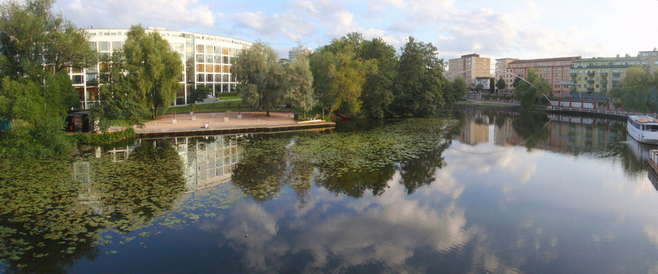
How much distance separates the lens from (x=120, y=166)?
1914 centimetres

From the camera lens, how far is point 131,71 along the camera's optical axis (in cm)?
3225

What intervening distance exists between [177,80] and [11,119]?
1421 centimetres

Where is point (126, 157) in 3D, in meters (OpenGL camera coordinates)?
(-10.30, -1.06, -21.31)

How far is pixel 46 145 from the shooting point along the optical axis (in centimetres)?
2184

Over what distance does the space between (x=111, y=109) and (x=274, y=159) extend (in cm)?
1342

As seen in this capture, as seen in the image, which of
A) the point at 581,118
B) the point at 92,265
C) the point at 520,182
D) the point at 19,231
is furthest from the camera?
the point at 581,118

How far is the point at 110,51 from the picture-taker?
2034 inches

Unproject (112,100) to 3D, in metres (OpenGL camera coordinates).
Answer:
(-14.54, 2.45, -28.09)

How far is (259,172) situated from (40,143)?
1237 cm

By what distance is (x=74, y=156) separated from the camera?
2144 cm

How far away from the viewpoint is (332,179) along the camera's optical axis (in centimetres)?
1733

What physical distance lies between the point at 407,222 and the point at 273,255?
4263 millimetres

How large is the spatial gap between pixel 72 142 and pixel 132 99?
723 cm

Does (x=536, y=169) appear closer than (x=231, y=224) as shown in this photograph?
No

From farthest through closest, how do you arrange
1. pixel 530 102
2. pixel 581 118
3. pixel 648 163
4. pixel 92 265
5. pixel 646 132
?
pixel 530 102 > pixel 581 118 > pixel 646 132 > pixel 648 163 > pixel 92 265

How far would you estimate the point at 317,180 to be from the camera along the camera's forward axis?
17.2 m

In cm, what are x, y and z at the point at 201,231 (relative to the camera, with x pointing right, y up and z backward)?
(-344, -254, -1127)

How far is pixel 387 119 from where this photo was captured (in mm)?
48469

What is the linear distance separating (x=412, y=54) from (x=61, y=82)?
37.7 meters

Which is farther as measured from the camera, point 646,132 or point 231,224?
point 646,132

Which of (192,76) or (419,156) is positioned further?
(192,76)

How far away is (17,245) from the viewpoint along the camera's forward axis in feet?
33.0
